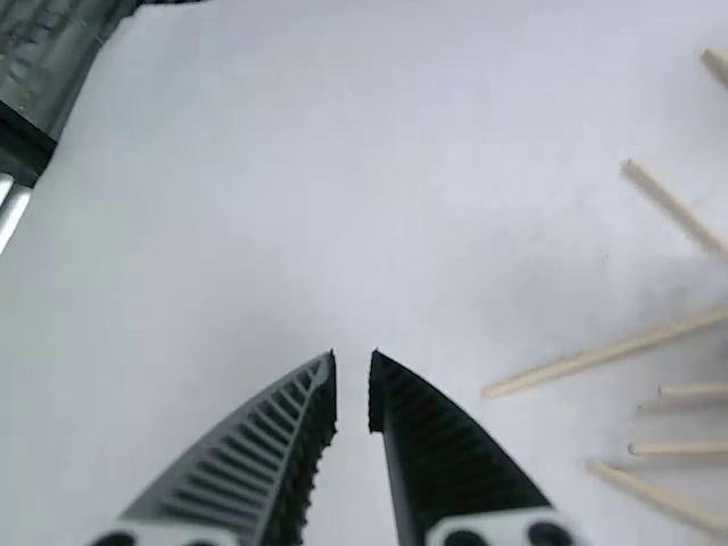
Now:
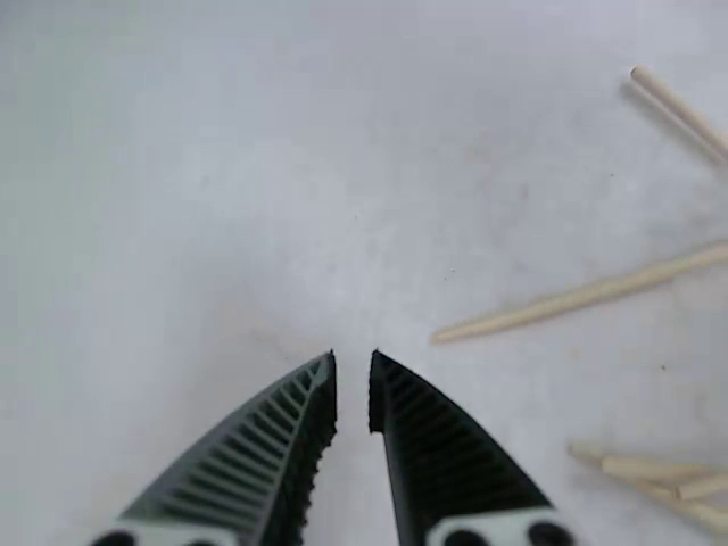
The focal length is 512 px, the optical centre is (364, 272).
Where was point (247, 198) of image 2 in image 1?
[322, 279]
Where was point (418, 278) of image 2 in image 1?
[465, 343]
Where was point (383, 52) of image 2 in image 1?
[423, 156]
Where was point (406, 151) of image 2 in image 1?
[448, 239]
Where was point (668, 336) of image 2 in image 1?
[662, 386]
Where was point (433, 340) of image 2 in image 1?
[484, 393]
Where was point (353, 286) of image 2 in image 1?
[413, 350]
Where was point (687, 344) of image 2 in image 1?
[677, 392]
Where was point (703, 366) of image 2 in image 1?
[690, 409]
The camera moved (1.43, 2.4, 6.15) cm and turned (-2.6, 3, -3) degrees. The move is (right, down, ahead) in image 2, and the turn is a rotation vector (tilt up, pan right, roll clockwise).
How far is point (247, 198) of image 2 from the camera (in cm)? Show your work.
In image 1: (322, 279)
Lens distortion: small
Without the rotation = (322, 279) rotated by (2.6, -3, 3) degrees = (295, 253)
Shift in y = 253 - 198 = 55 px
Pixels from centre = 253 - 272 = -19 px
Depth = (focal length × move down - pixels from centre × move ahead) / shift = (512 × 2.4 - (-19) × 6.15) / 55 = (1228.8 - (-116.85)) / 55 = 1345.65 / 55 = 24.5 cm
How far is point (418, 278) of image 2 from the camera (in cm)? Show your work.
In image 1: (465, 343)
Lens distortion: small
Without the rotation = (465, 343) rotated by (2.6, -3, 3) degrees = (434, 323)
Shift in y = 323 - 278 = 45 px
Pixels from centre = 323 - 272 = 51 px
Depth = (focal length × move down - pixels from centre × move ahead) / shift = (512 × 2.4 - 51 × 6.15) / 45 = (1228.8 - 313.65) / 45 = 915.15 / 45 = 20.3 cm
